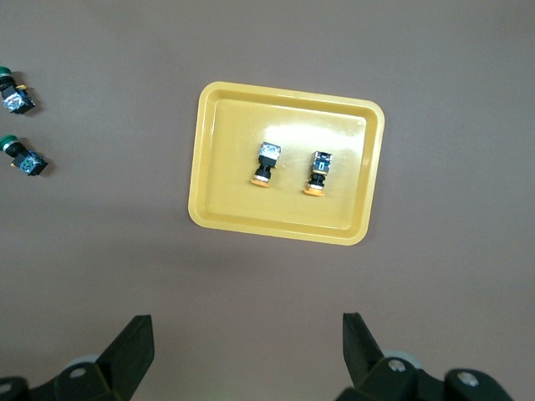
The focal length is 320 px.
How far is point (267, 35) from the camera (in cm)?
58.6
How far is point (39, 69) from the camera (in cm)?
60.1
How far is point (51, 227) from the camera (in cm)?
63.3
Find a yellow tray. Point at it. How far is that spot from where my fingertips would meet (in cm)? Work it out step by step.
Where the fingertips would meet: at (248, 319), depth ≈ 16.4 cm
Yellow tray: at (284, 230), depth ≈ 60.2 cm
Ahead = object depth - fingertip depth = 60.2 - 16.4 = 43.8 cm
Right of the fingertips ≈ 3.9 cm
Down from the fingertips ≈ -0.7 cm
Straight-line distance = sqrt(ahead^2 + right^2 + down^2) = sqrt(43.8^2 + 3.9^2 + (-0.7)^2) = 44.0 cm
